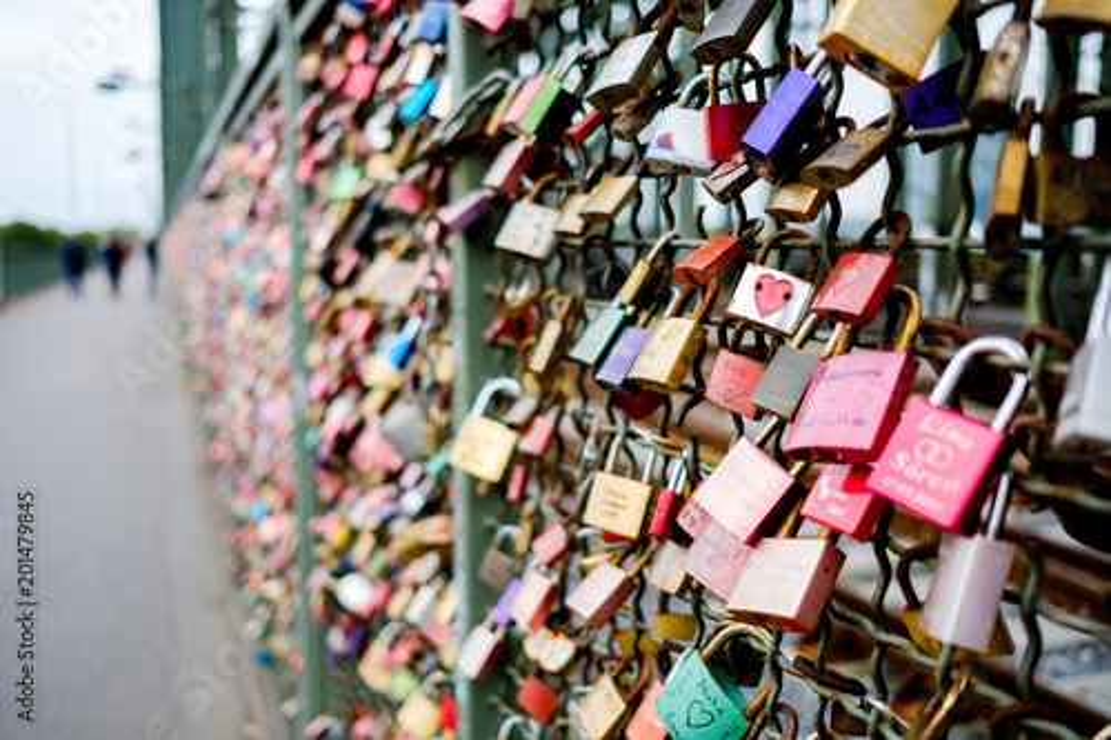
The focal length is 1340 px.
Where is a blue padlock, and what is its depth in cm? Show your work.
Pixel: (785, 121)
Opposite edges: (758, 174), (823, 52)
Size in pixels = sqrt((823 - 758)^2 + (174 - 52)^2) = 138 px
Real size ≈ 5.3 cm
Depth = focal length * real size / size in pixels = 1340 * 5.3 / 138 = 51.5 cm
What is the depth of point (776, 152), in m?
0.515
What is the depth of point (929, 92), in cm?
47.7
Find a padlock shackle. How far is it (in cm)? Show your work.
Pixel: (963, 363)
Opposite edges: (938, 378), (1029, 374)
Size in pixels = sqrt((1029 - 938)^2 + (378 - 374)^2) = 91 px
Real size ≈ 3.1 cm
Depth = focal length * real size / size in pixels = 1340 * 3.1 / 91 = 45.6 cm
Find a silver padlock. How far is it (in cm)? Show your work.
Pixel: (972, 581)
Opposite edges: (949, 643), (1009, 472)
Size in pixels = sqrt((1009 - 949)^2 + (643 - 472)^2) = 181 px
Real size ≈ 6.0 cm
Depth = focal length * real size / size in pixels = 1340 * 6.0 / 181 = 44.4 cm
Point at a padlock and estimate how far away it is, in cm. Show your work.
Pixel: (947, 445)
Opposite edges: (909, 510), (1009, 341)
Size in pixels = sqrt((1009 - 909)^2 + (510 - 341)^2) = 196 px
Real size ≈ 6.5 cm
Depth = focal length * real size / size in pixels = 1340 * 6.5 / 196 = 44.4 cm
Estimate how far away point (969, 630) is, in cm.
44.2
